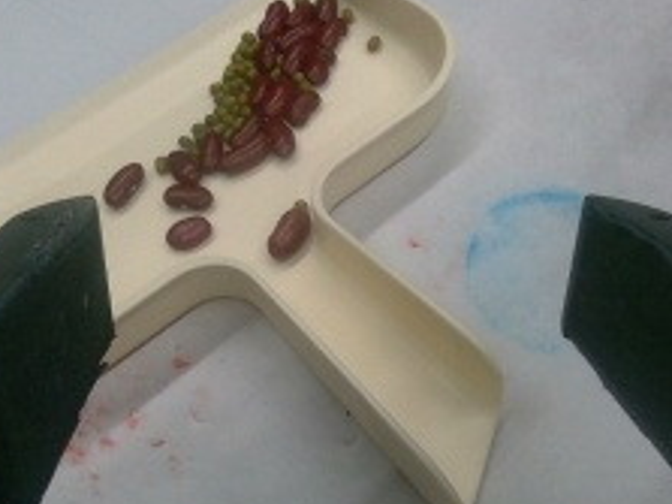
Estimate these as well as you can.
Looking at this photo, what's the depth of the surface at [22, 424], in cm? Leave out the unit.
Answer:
7.5
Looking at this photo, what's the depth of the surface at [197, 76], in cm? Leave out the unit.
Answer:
22.5
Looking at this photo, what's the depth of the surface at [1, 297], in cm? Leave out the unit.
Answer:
7.2
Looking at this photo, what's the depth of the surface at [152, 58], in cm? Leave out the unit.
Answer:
23.1
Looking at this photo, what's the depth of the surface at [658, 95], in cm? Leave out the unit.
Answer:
19.7
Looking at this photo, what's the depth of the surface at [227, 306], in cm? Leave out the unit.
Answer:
17.0
